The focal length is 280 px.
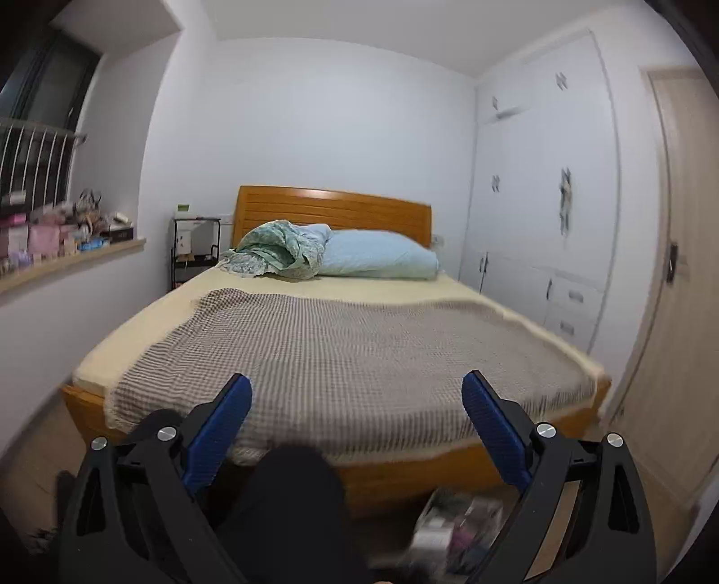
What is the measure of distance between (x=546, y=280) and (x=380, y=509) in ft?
5.48

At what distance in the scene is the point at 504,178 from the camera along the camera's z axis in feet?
6.37

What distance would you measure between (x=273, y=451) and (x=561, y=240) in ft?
6.07

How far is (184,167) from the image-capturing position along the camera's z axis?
1.88m

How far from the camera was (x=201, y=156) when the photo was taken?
190.6 cm

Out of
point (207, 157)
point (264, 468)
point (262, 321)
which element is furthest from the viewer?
point (207, 157)

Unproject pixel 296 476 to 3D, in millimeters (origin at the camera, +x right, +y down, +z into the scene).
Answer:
(-82, 240, 308)

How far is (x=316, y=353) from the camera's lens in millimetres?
707

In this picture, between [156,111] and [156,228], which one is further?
[156,228]

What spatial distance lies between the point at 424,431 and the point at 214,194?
7.766ft

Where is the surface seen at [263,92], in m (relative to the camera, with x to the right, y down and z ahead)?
(-0.846, -1.851, 1.868)

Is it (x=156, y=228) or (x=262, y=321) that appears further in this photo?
(x=156, y=228)

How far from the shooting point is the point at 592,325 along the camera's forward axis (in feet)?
3.70

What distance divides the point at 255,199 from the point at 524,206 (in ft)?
7.01

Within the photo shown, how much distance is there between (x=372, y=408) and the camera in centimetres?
50.8

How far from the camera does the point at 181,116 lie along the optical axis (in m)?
1.54

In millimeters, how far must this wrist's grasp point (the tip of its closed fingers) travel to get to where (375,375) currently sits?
528

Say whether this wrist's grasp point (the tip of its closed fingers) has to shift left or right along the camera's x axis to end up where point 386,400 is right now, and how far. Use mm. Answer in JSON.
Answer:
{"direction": "right", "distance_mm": 58}

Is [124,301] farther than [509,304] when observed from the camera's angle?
No

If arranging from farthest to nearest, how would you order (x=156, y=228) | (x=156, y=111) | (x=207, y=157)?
(x=207, y=157)
(x=156, y=228)
(x=156, y=111)

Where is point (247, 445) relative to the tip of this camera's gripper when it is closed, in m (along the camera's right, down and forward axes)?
(-0.200, 0.230, 0.289)

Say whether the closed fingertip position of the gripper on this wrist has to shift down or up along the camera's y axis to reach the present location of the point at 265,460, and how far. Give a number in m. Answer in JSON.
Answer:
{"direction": "down", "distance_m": 0.204}

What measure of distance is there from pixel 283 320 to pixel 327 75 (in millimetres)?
2371

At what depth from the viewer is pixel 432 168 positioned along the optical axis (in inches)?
92.71

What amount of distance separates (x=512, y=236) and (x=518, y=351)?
1.40 metres

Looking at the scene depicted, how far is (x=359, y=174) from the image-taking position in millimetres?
2256

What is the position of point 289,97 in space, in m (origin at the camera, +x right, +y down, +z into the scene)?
(-0.611, -1.793, 1.933)
